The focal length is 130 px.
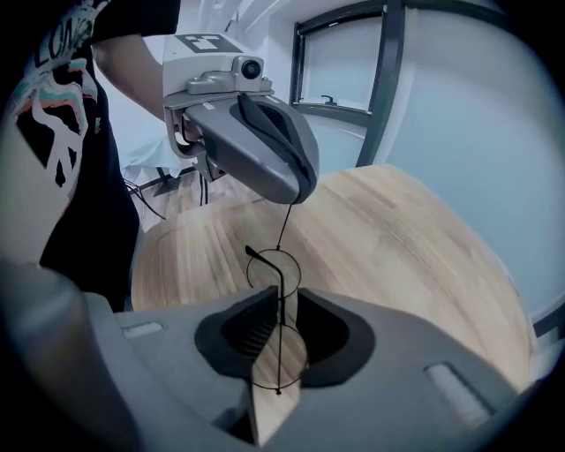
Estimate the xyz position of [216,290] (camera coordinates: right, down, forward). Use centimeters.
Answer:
(-6.6, 6.5, 11.4)

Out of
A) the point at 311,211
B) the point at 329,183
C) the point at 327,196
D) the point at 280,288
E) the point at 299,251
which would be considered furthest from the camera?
the point at 329,183

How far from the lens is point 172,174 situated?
4.930 feet

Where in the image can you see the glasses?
(278, 288)

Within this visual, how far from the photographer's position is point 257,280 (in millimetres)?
126

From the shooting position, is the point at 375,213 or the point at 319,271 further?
the point at 375,213

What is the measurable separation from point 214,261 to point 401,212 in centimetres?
33.4

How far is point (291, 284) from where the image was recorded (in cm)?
12.5

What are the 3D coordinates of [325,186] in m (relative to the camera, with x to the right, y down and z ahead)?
(0.084, -0.075, 0.262)

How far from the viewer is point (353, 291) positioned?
121mm

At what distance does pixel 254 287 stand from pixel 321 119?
4.422 feet

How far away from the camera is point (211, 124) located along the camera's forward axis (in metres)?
0.068

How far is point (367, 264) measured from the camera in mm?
143

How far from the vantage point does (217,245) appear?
0.492ft

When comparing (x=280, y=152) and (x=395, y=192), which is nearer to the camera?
(x=280, y=152)

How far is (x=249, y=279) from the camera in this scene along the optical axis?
0.412ft

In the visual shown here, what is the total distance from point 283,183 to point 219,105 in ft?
0.271
